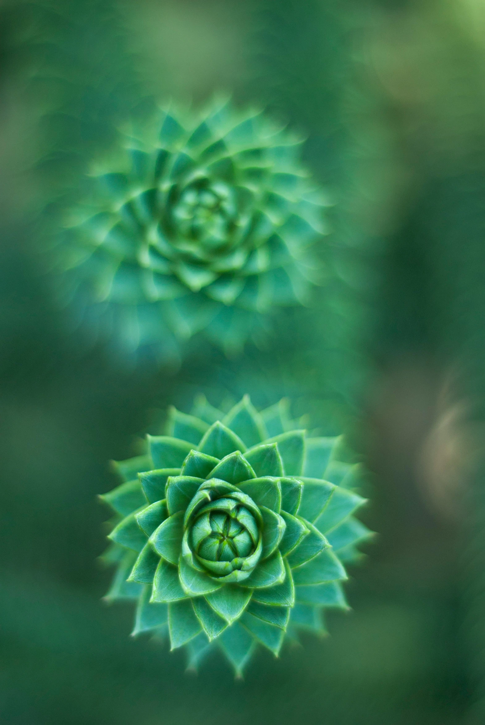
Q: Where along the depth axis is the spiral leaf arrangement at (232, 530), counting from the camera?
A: 17.2 centimeters
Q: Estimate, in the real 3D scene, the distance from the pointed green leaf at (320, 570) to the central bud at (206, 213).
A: 10.1 centimeters
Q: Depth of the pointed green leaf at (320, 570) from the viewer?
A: 17.9 centimeters
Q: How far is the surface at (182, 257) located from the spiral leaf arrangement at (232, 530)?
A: 7.9 centimeters
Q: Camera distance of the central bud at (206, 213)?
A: 20.5 centimeters
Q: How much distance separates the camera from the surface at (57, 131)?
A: 27.3 centimeters
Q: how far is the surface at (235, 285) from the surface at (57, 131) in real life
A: 11.3 centimeters
